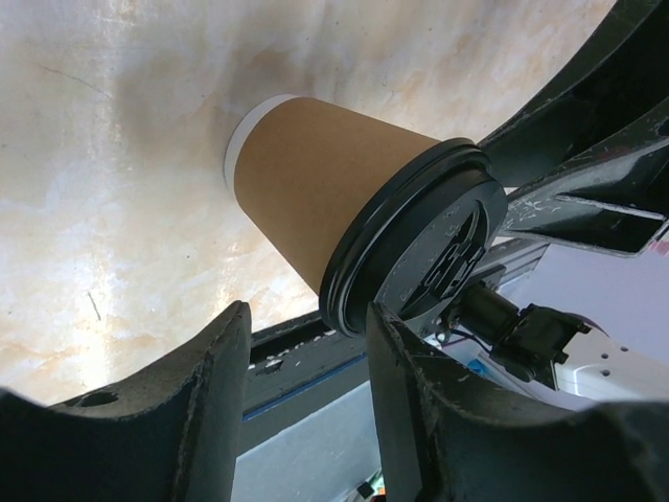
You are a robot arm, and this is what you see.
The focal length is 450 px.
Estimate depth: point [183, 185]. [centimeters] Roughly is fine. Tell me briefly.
Point [183, 185] has a depth from the camera of 20 centimeters.
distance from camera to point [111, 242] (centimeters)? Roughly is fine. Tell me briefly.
Point [111, 242] lies at roughly 19 centimeters from the camera.
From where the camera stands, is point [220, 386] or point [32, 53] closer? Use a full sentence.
Between point [220, 386] and point [32, 53], the one that comes first in depth is point [220, 386].
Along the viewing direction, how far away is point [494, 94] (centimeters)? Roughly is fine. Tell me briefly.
Point [494, 94] lies at roughly 37 centimeters from the camera.
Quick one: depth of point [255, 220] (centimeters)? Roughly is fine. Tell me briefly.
The depth at point [255, 220] is 20 centimeters.
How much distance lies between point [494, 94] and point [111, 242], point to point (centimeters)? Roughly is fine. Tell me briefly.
The 3D distance between point [494, 94] and point [111, 242] comes to 31 centimeters.
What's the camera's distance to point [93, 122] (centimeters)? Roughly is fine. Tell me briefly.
Point [93, 122] has a depth from the camera of 16 centimeters.
